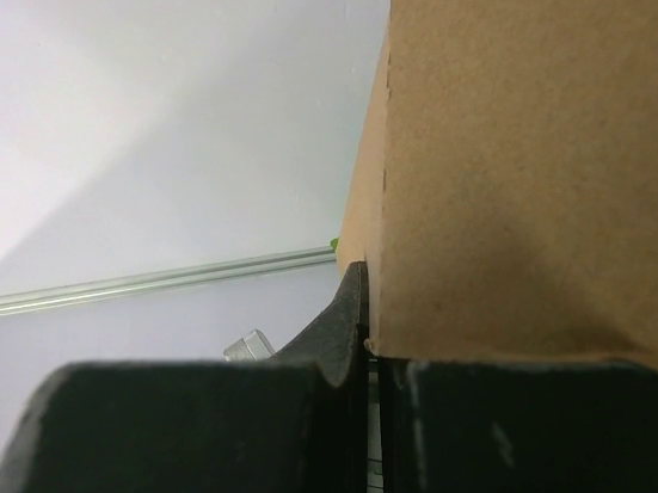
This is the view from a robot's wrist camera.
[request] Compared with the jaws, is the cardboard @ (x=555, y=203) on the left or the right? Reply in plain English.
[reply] Relative to the gripper, the cardboard @ (x=555, y=203) is on the right.
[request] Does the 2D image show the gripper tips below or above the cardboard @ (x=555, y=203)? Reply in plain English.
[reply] In the 2D image, the gripper tips are below the cardboard @ (x=555, y=203).
